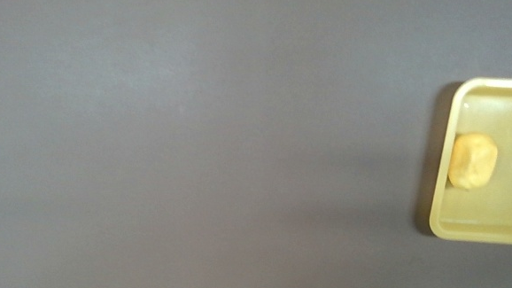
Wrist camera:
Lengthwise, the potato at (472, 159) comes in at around 88 millimeters.
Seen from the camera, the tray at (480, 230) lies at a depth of 582 millimeters.
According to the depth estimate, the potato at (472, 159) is 526 millimeters from the camera.
